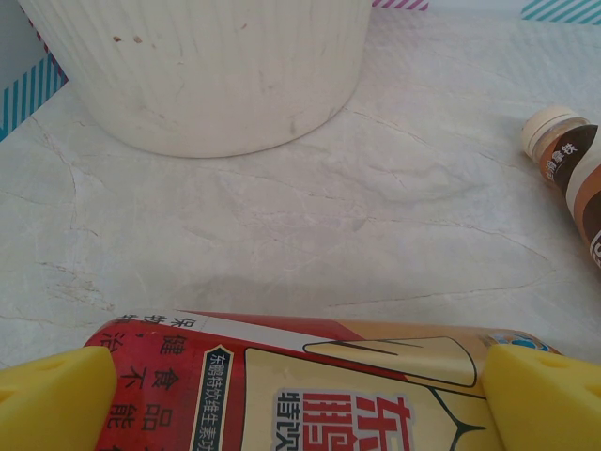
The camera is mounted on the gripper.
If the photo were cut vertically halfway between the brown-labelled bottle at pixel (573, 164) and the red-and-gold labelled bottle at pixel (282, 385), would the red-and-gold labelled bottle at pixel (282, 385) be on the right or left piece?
Left.
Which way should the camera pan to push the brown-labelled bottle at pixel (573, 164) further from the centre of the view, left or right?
Left.
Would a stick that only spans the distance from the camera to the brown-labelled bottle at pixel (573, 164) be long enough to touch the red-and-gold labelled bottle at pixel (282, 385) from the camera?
Yes.
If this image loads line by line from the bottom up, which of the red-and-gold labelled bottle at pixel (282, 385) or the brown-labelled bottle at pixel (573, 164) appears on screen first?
The red-and-gold labelled bottle.
